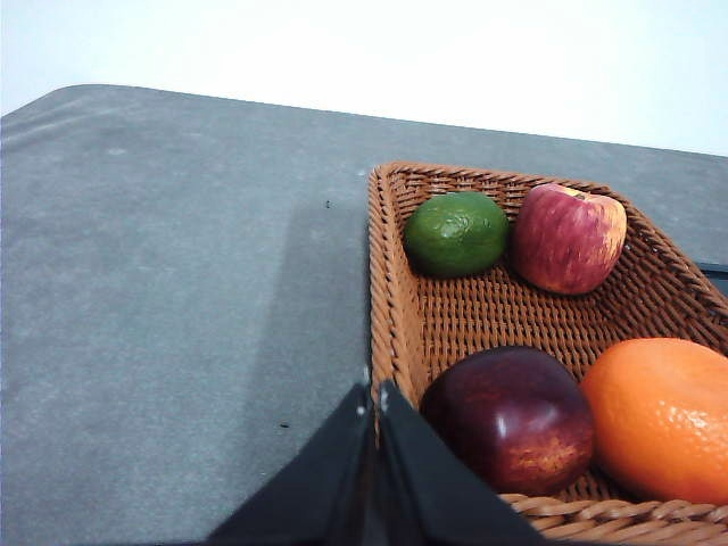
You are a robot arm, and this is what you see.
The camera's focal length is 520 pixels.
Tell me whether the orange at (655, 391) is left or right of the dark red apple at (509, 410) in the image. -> Right
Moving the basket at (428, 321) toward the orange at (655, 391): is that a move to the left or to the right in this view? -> Right
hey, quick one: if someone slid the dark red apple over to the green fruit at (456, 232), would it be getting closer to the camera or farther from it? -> Farther
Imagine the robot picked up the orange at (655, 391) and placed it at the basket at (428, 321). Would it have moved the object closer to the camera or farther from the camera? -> Farther
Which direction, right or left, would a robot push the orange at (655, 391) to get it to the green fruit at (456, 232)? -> Left
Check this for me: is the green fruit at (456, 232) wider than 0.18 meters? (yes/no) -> No
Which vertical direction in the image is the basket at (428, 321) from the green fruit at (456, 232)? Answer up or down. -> Down
